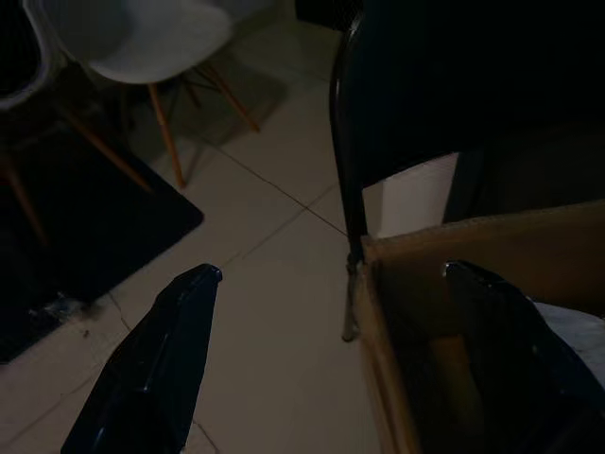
<question>how about the spot at pixel 392,377, is it farther than 50 cm from the camera</question>
<answer>nope</answer>
<question>How much distance lies between the spot at pixel 464,237 and the spot at pixel 310,362, point to point?</question>
<answer>59.7 cm</answer>
<question>How far back from the lens is the spot at pixel 310,362?</question>
<answer>81.3 cm</answer>
<question>Tell me: the spot at pixel 448,391 or the spot at pixel 76,323, which is nearer the camera?</question>
<answer>the spot at pixel 448,391</answer>
<question>The spot at pixel 76,323 and the spot at pixel 448,391: distance?</question>
<answer>90.2 cm</answer>
<question>At what distance from the camera does the spot at pixel 193,239 appear?</question>
<answer>105.4 cm</answer>
<question>How far from the camera would you say the spot at pixel 82,342 is?</question>
<answer>89.4 cm</answer>
